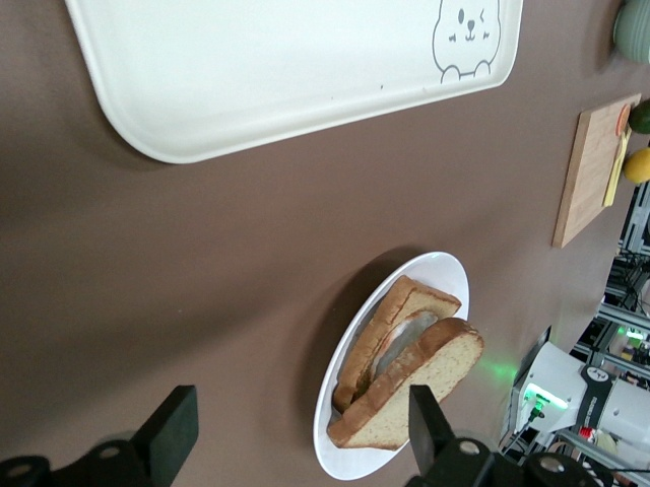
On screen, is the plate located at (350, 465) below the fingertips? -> yes
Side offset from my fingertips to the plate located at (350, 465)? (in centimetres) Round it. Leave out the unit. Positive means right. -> +3
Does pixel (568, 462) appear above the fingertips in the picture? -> no
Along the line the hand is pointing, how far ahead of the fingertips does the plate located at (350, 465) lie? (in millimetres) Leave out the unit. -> 173
